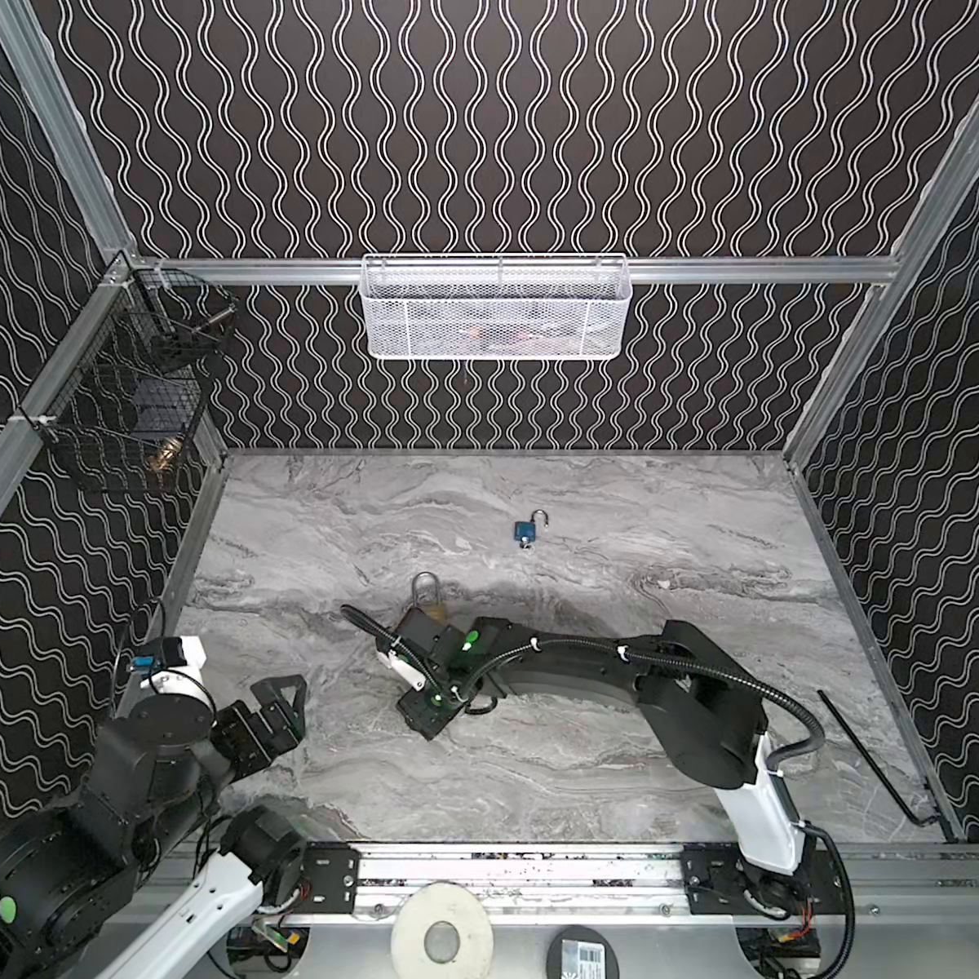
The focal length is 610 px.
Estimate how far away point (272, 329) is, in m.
1.059
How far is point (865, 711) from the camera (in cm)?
90.0
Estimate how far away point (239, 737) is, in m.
0.537
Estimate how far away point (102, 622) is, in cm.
90.4
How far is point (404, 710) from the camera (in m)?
0.781
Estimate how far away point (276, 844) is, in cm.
66.3
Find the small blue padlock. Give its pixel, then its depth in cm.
(524, 530), 109.0 cm
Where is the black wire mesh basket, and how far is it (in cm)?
(125, 414), 95.6 cm
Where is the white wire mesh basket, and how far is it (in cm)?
(451, 311), 61.6 cm
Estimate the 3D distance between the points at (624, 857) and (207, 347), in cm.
92.4
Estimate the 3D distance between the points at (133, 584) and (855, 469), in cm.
124.4
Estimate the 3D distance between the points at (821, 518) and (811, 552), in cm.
14.8
